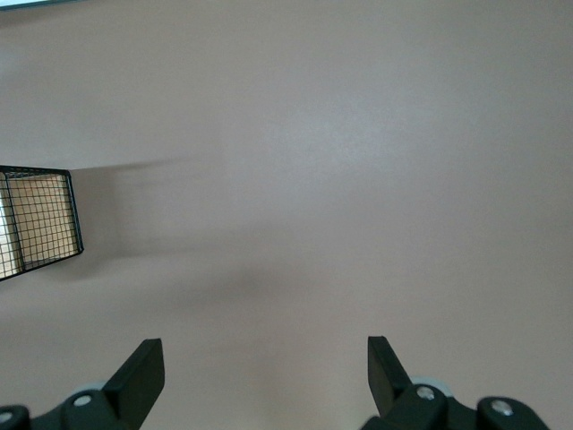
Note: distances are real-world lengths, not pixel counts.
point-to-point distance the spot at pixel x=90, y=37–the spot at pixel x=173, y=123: 20.8 cm
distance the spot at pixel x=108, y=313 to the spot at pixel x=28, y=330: 16.3 cm
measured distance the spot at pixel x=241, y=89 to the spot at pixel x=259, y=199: 19.9 cm
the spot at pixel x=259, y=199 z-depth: 63.7 cm
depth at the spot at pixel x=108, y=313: 66.3 cm
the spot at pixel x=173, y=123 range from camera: 62.4 cm
